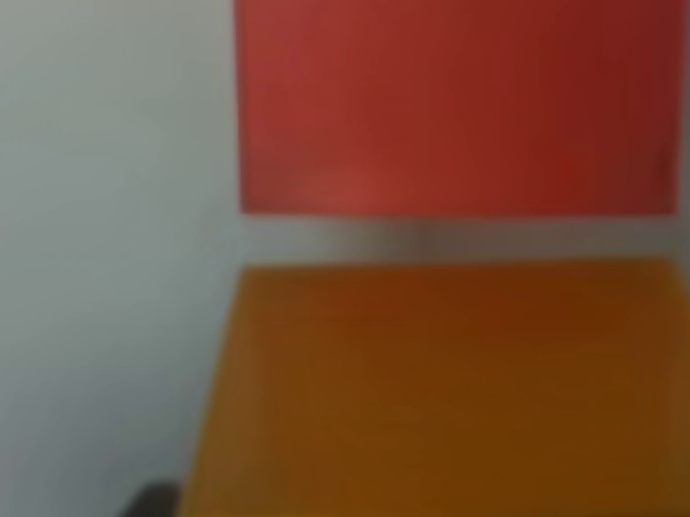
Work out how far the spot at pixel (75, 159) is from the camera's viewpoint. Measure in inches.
The spot at pixel (75, 159) sits about 7.5in away.
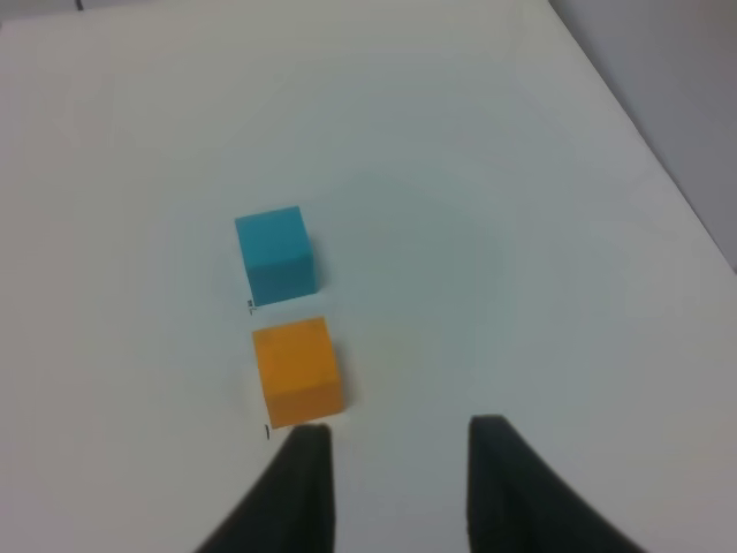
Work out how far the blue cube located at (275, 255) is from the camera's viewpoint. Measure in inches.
The blue cube located at (275, 255) sits about 16.4in away.
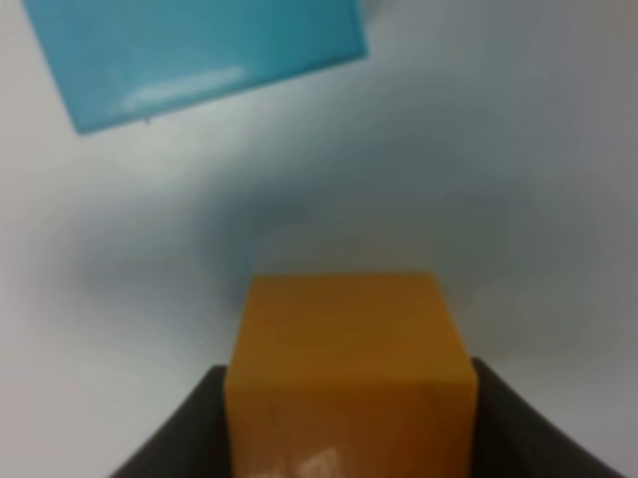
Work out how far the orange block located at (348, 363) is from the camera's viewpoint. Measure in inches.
The orange block located at (348, 363) sits about 4.3in away.
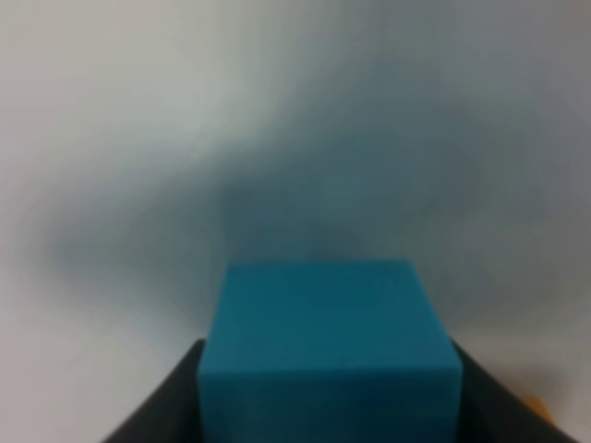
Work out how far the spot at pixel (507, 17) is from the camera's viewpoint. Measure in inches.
The spot at pixel (507, 17) sits about 5.4in away.
